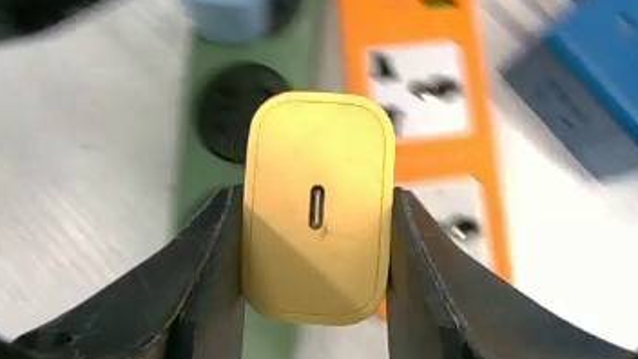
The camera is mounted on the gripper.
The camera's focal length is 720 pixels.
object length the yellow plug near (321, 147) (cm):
4.2
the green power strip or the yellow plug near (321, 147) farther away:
green power strip
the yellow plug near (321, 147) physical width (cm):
2.7
